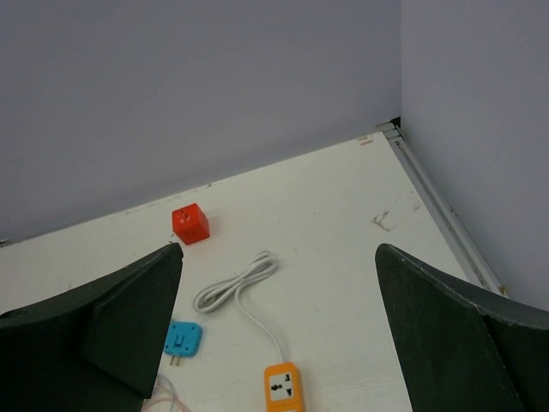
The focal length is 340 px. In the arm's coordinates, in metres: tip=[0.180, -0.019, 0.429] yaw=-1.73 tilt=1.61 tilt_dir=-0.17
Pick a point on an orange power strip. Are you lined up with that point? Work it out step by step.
Orange power strip: pixel (283, 388)
Where the gripper would land if lowered straight down: below the image
Offset right in the image ~ -0.105 m
Offset up in the image ~ 0.047 m
Image right, in the arm's axes = (cos(yaw), sin(yaw)) = (cos(-1.73), sin(-1.73)) = (-0.159, -0.987)
Image up, in the arm's axes = (-sin(yaw), cos(yaw)) = (0.987, -0.159)
Move = offset right * image right + offset up * image up = -0.105 * (-0.159, -0.987) + 0.047 * (0.987, -0.159) = (0.063, 0.096) m
New position = tip + move = (0.180, -0.019) + (0.063, 0.096) = (0.243, 0.077) m
Length of the move = sqrt(0.063**2 + 0.096**2) = 0.115 m
Lined up (within 0.02 m)? 0.115 >= 0.02, so no
